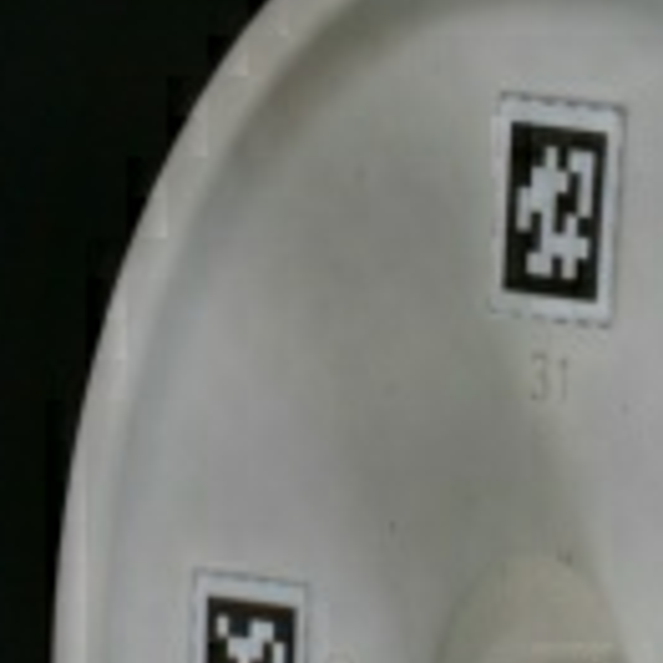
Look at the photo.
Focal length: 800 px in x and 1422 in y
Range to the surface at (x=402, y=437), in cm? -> 17.5 cm
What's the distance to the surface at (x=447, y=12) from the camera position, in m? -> 0.167 m
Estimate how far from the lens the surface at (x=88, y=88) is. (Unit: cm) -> 17.8 cm
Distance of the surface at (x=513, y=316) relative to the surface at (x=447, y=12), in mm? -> 39 mm
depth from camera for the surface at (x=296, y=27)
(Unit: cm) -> 16.2 cm
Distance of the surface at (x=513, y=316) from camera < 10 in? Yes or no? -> yes
